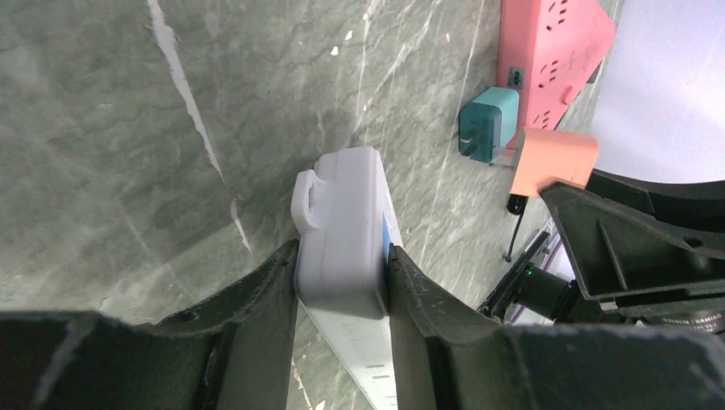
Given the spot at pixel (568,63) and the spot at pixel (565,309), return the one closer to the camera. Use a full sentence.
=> Of the spot at pixel (568,63) and the spot at pixel (565,309), the one in front from the camera's view is the spot at pixel (568,63).
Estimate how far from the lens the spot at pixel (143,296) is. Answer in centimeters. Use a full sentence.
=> The camera depth at the spot at pixel (143,296) is 14 centimetres.
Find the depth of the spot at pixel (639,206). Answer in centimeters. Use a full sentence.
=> As far as I can tell, the spot at pixel (639,206) is 24 centimetres from the camera.
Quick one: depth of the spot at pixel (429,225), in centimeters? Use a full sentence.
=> The camera depth at the spot at pixel (429,225) is 29 centimetres.
